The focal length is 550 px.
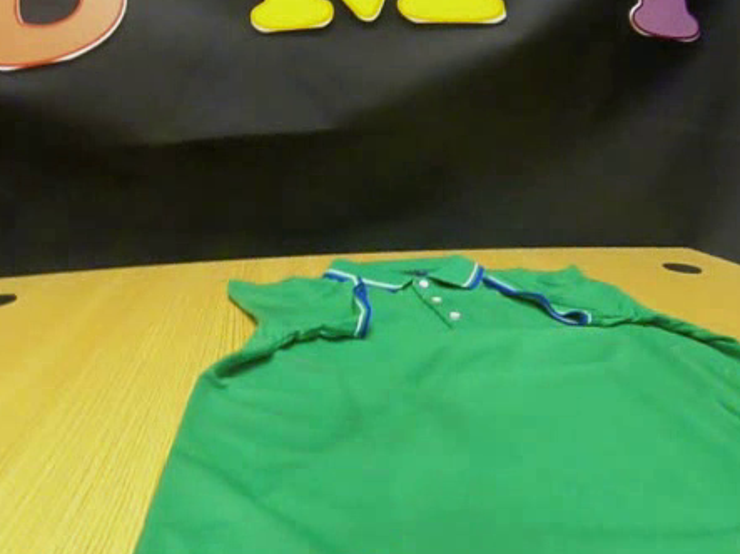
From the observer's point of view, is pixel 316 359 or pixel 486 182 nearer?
pixel 316 359

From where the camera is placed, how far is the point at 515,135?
2.176 ft

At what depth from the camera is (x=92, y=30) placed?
56.5 centimetres

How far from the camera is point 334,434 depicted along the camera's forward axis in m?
0.253

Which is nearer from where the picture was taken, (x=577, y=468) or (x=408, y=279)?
(x=577, y=468)

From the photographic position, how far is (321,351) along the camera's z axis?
13.75 inches

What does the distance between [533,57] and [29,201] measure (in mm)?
700

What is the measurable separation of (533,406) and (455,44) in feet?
1.730

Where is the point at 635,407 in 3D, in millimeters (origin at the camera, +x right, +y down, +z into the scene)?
(158, 76, 275)

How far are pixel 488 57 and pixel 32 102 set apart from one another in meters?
0.584

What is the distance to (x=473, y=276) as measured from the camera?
48.3 cm

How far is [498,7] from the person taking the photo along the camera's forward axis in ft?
2.017

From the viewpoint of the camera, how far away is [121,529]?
17.1 cm

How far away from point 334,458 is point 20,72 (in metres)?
0.667

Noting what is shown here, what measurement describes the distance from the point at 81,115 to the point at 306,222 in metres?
0.326

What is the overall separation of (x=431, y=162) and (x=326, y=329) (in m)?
0.369

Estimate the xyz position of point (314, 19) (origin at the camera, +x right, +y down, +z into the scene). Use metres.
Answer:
(-0.043, -0.367, 0.604)

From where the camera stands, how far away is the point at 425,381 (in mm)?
310

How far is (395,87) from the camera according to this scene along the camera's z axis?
24.60 inches

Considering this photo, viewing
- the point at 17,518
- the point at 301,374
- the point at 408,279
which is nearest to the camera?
the point at 17,518

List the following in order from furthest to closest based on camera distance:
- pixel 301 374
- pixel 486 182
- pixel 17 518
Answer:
pixel 486 182
pixel 301 374
pixel 17 518

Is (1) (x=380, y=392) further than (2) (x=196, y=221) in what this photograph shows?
No

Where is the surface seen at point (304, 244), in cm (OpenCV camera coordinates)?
(-8.0, -4.6, 66.8)
